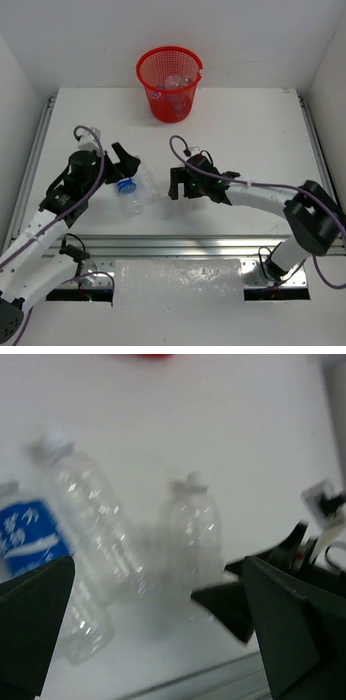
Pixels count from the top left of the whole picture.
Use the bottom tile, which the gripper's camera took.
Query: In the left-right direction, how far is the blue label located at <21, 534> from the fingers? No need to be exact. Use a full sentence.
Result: In the left-right direction, the blue label located at <21, 534> is displaced from the claw by 13 centimeters left.
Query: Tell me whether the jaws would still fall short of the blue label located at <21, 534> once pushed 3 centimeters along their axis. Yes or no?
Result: yes
